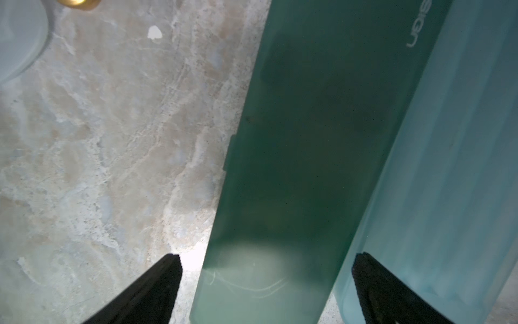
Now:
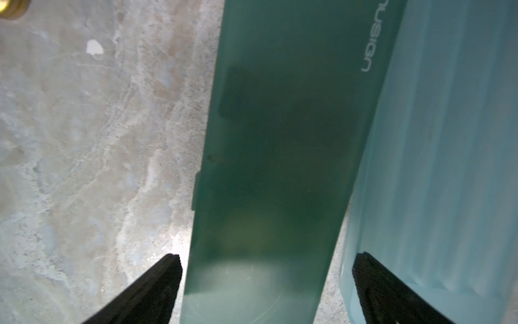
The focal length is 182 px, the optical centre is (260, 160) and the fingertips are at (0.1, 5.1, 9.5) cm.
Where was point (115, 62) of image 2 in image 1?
[171, 45]
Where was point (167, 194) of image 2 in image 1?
[212, 170]
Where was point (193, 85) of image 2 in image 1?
[241, 66]
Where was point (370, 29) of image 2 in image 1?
[420, 4]
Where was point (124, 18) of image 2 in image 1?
[182, 5]
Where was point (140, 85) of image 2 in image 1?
[192, 67]
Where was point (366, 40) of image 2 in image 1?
[415, 16]
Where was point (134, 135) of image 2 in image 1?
[185, 113]
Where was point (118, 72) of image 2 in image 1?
[173, 55]
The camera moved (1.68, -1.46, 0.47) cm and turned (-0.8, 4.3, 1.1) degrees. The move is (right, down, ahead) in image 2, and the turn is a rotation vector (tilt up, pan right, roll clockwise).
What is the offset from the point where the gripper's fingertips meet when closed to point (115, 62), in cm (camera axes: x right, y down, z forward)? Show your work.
Same point in image 1: (171, 45)
Lens distortion: small
Corrected for the turn = (171, 45) rotated by (0.8, -4.3, -1.1) degrees = (150, 38)
Shift in x = 150 - 115 = 35 px
Pixels from centre = 150 - 260 = -110 px
Depth = (focal length × move right - pixels from centre × move ahead) / shift = (182 × 1.68 - (-110) × 0.47) / 35 = (305.76 - (-51.7)) / 35 = 357.46 / 35 = 10.2 cm
Right of the camera ≈ -8.2 cm
Down from the camera ≈ -5.2 cm
From the fingertips = (right, down, depth) - fingertips = (-8.2, -5.2, 10.2) - (0.1, 5.1, 9.5) = (-8.3, -10.3, 0.7) cm
Would the fingertips close on that exact spot? no
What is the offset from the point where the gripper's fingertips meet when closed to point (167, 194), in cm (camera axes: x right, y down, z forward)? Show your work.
Same point in image 1: (212, 170)
Lens distortion: small
Corrected for the turn = (212, 170) rotated by (0.8, -4.3, -1.1) degrees = (197, 169)
Shift in x = 197 - 167 = 30 px
Pixels from centre = 197 - 260 = -63 px
Depth = (focal length × move right - pixels from centre × move ahead) / shift = (182 × 1.68 - (-63) × 0.47) / 30 = (305.76 - (-29.61)) / 30 = 335.37 / 30 = 11.2 cm
Right of the camera = (x - centre x) × depth / focal length = (167 - 260) × 11.2 / 182 = -5.7 cm
Down from the camera = (y - centre y) × depth / focal length = (194 - 160) × 11.2 / 182 = 2.1 cm
From the fingertips = (right, down, depth) - fingertips = (-5.7, 2.1, 11.2) - (0.1, 5.1, 9.5) = (-5.8, -3.0, 1.7) cm
Would the fingertips close on that exact spot? no
